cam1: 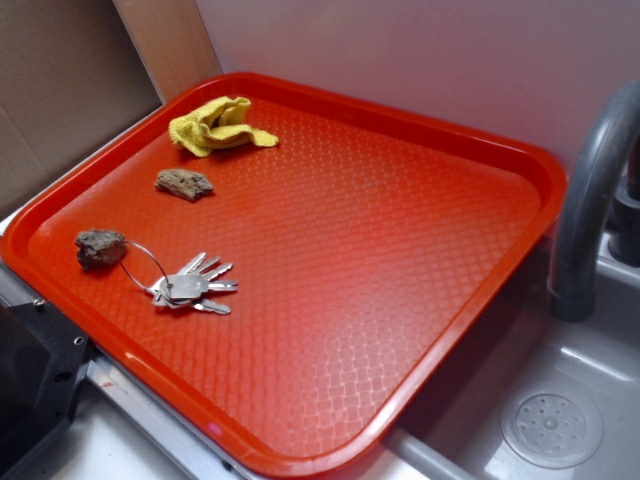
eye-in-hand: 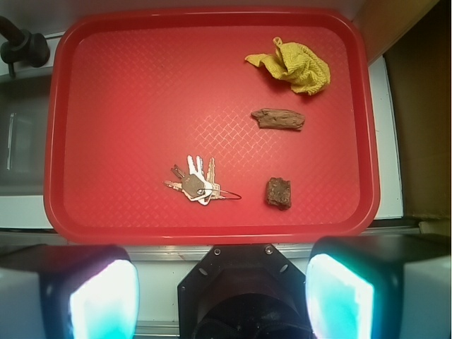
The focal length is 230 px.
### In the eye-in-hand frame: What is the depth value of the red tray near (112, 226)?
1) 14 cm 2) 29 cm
2

